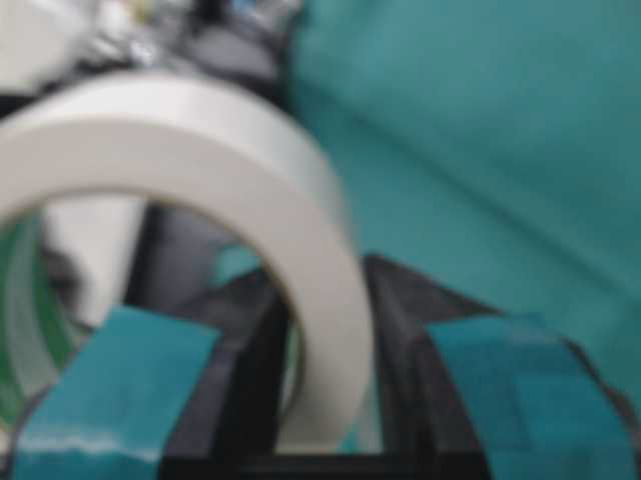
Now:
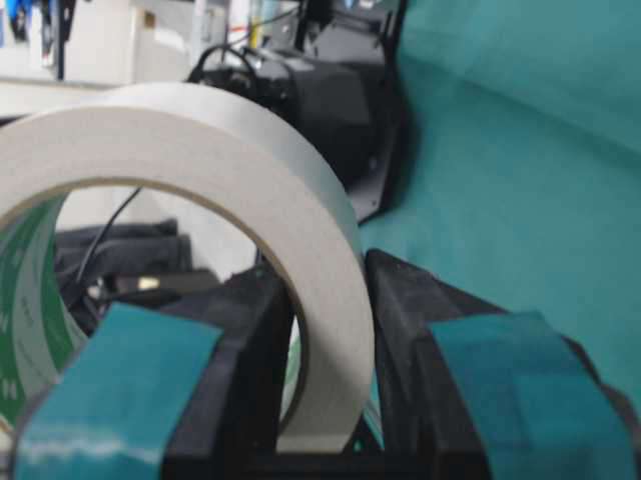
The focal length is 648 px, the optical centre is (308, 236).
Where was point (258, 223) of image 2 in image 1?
moved
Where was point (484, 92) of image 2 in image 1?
[369, 125]
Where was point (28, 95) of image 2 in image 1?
out of view
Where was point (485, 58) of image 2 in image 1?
[374, 93]
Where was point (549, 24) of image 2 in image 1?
[436, 72]
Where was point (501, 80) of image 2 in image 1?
[387, 117]
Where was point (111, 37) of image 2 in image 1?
out of view
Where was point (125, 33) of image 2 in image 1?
out of view
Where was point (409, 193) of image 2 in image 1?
hidden
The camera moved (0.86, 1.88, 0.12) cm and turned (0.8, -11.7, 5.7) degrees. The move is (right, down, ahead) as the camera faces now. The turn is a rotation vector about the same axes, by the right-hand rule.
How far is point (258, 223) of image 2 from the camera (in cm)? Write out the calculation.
In image 1: it moved, so can't triangulate
Depth ≈ 12.0 cm
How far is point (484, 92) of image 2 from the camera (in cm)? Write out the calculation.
In image 1: (369, 125)
Lens distortion: small
With the camera's turn undone = (369, 125) rotated by (-0.8, 11.7, -5.7) degrees = (495, 118)
Disparity in y = 118 - 92 = 26 px
Pixels from centre = 118 - 236 = -118 px
Depth = (focal length · move down - pixels from centre · move ahead) / disparity = (648 · 1.88 - (-118) · 0.12) / 26 = (1218.24 - (-14.16)) / 26 = 1232.4 / 26 = 47.4 cm
